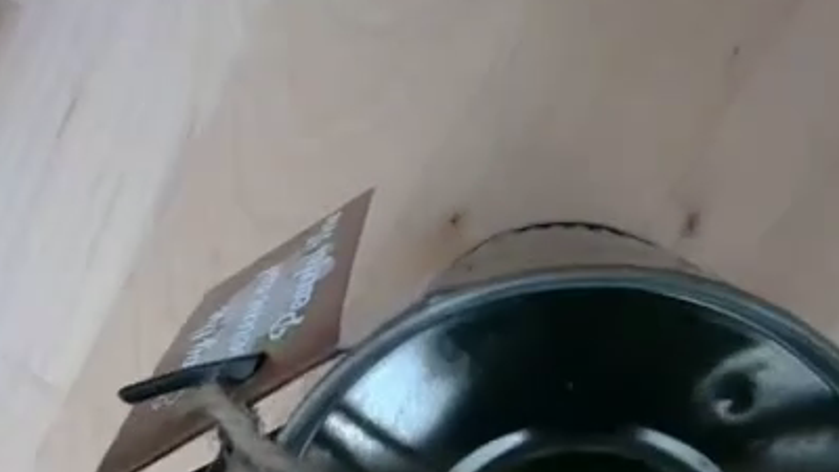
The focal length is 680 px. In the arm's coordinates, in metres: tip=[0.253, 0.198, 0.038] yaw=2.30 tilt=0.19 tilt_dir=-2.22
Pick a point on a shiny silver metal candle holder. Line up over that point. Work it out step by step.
Shiny silver metal candle holder: at (605, 470)
Where the gripper would land: (556, 440)
Error right in the image: about 0.003 m
Error up in the image: about 0.008 m (measured parallel to the ground, though from here the point appears below the landing spot)
Image right, in the arm's axes = (cos(yaw), sin(yaw)) = (cos(2.30), sin(2.30)) = (-0.666, 0.746)
Image up, in the arm's axes = (-sin(yaw), cos(yaw)) = (-0.746, -0.666)
Move = error right * image right + error up * image up = 0.003 * (-0.666, 0.746) + 0.008 * (-0.746, -0.666) = (-0.008, -0.003) m
Goal = tip + move = (0.253, 0.198) + (-0.008, -0.003) = (0.245, 0.195) m
Distance to move = sqrt((-0.008)^2 + (-0.003)^2) = 0.009 m
Already lined up (within 0.02 m)? 0.009 < 0.02, so yes
